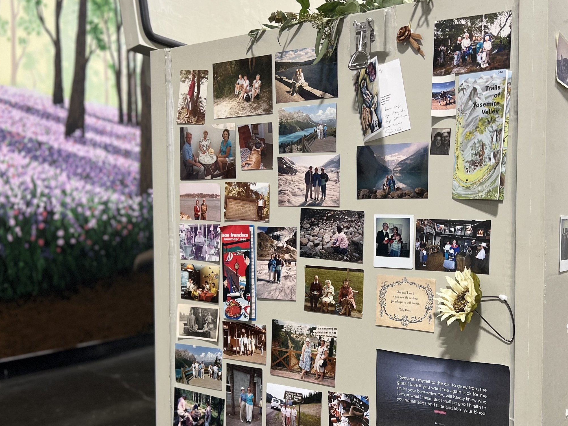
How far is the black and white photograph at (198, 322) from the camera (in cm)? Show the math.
Edges: (178, 322), (217, 322)
Physical span ≈ 12.2 cm
Apparent span = 217 − 178 = 39 px
Focal length ≈ 570 px
Depth = focal length × physical span / apparent span = 570 × 12.2 / 39 = 178.3 cm
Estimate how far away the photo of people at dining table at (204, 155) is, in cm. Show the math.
Edges: (180, 151), (236, 151)
Physical span ≈ 16.8 cm
Apparent span = 236 − 180 = 56 px
Depth = focal length × physical span / apparent span = 570 × 16.8 / 56 = 171.0 cm
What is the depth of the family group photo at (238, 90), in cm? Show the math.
Edges: (242, 58), (242, 116)
Physical span ≈ 16.5 cm
Apparent span = 116 − 58 = 58 px
Depth = focal length × physical span / apparent span = 570 × 16.5 / 58 = 162.2 cm
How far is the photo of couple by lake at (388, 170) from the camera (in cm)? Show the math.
Edges: (356, 170), (428, 170)
Physical span ≈ 17.7 cm
Apparent span = 428 − 356 = 72 px
Depth = focal length × physical span / apparent span = 570 × 17.7 / 72 = 140.1 cm
